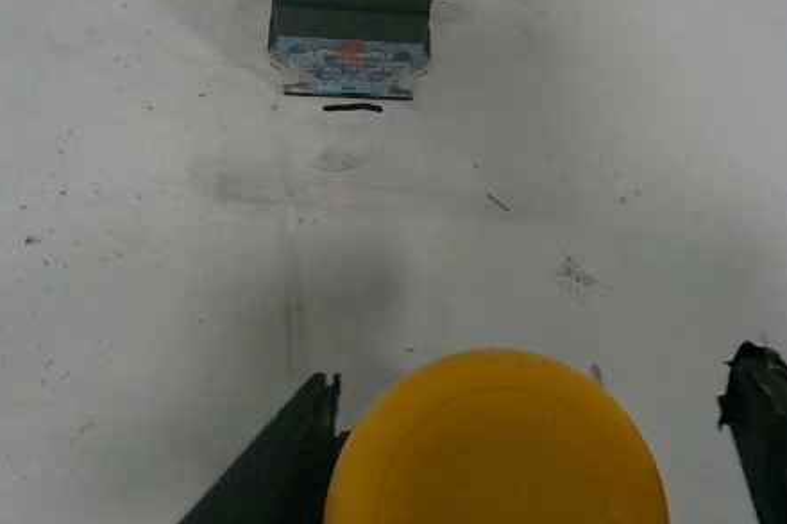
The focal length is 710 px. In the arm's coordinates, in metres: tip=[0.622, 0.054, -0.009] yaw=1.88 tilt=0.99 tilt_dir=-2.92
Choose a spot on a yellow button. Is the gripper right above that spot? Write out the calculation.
Yellow button: at (499, 514)
Spot straight below the gripper: (499, 379)
Error right in the image ~ -0.004 m
Error up in the image ~ -0.019 m
Image right, in the arm's axes = (cos(yaw), sin(yaw)) = (cos(1.88), sin(1.88)) = (-0.304, 0.953)
Image up, in the arm's axes = (-sin(yaw), cos(yaw)) = (-0.953, -0.304)
Move = error right * image right + error up * image up = -0.004 * (-0.304, 0.953) + (-0.019) * (-0.953, -0.304) = (0.019, 0.002) m
Goal = tip + move = (0.622, 0.054) + (0.019, 0.002) = (0.641, 0.056) m
Length of the move = sqrt(0.019**2 + 0.002**2) = 0.019 m
Lined up (within 0.02 m)? 0.019 < 0.02, so yes
